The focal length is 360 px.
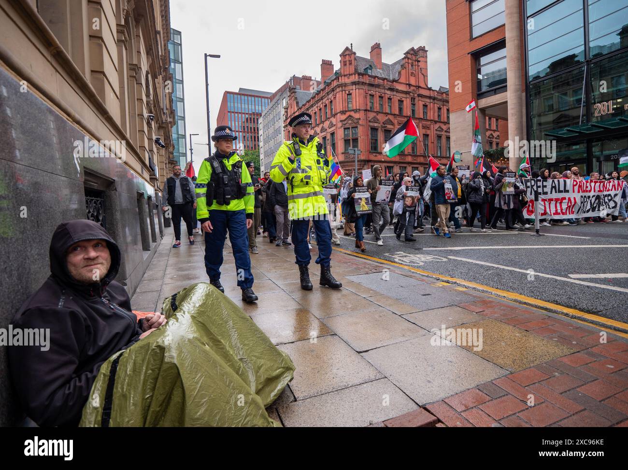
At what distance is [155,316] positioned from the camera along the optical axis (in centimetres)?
212

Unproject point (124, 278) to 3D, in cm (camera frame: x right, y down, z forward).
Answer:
(-221, 51, 425)

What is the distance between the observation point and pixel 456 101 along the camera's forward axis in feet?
95.8

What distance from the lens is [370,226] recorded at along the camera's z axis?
12.7 meters

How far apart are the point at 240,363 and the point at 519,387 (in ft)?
5.52

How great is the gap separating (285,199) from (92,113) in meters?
5.01

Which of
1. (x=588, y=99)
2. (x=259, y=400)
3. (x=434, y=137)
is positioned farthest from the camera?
(x=434, y=137)

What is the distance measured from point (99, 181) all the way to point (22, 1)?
1918mm

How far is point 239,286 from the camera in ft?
15.8

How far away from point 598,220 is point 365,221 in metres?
9.24

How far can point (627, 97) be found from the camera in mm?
17859

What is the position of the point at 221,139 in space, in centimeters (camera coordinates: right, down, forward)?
(-113, -117, 443)

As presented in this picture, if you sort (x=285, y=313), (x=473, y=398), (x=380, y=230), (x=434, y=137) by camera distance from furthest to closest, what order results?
(x=434, y=137) > (x=380, y=230) > (x=285, y=313) > (x=473, y=398)

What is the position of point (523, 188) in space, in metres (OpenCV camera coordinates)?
(6.53, -1.44, 11.33)

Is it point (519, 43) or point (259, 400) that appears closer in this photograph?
point (259, 400)

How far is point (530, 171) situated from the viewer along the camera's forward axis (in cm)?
1355

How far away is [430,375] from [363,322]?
109 cm

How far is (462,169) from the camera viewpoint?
1484cm

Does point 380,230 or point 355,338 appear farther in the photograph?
point 380,230

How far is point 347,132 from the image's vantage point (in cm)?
4734

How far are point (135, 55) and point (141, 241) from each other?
21.2ft

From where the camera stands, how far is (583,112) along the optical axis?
64.9ft
